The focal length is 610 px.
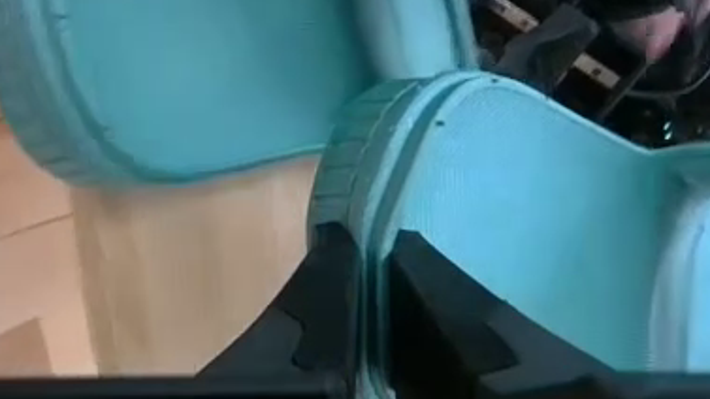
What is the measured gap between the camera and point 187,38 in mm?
152

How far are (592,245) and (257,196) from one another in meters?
0.111

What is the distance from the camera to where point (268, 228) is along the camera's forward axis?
22.3 centimetres

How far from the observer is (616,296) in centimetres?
17.3

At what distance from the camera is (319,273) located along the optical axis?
0.085m

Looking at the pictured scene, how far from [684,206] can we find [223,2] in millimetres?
150

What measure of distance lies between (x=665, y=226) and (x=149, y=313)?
0.504 ft

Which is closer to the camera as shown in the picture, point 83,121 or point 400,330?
point 400,330

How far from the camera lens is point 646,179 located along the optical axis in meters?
0.180

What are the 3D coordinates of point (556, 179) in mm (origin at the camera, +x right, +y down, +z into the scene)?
(50, -5, 155)

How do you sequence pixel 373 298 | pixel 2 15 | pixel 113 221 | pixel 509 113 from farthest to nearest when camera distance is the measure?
pixel 113 221
pixel 509 113
pixel 2 15
pixel 373 298

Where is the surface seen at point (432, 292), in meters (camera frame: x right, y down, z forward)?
(0.010, 0.012, 0.080)

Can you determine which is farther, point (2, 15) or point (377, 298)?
point (2, 15)

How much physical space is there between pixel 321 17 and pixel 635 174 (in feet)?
0.384

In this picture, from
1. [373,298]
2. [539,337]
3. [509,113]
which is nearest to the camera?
[539,337]

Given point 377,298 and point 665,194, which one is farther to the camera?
point 665,194

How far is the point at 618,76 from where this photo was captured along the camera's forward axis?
43.0cm

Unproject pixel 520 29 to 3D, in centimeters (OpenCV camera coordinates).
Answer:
(11.7, -12.1, 43.1)

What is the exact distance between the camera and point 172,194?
18.4 cm

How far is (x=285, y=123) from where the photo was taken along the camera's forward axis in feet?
0.634

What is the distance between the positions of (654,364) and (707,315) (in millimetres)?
26

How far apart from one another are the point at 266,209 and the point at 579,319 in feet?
0.361

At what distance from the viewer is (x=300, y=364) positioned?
0.061 meters
